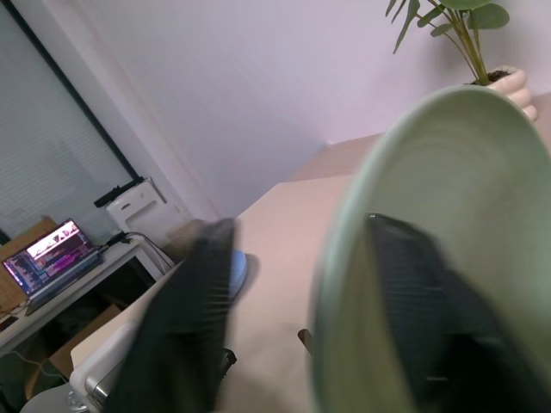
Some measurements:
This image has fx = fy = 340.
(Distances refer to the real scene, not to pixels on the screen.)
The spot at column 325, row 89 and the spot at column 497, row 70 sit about 39.3cm from each other.
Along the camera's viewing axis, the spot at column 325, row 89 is 83.4cm out.
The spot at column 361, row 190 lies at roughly 9.2cm from the camera.
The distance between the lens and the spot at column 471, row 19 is 49.5cm.
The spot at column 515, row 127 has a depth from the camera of 14.7cm.
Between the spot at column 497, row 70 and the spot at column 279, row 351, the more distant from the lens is the spot at column 497, row 70.
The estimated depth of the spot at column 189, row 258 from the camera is 8.1cm.
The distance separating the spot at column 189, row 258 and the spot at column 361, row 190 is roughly 4.8cm.
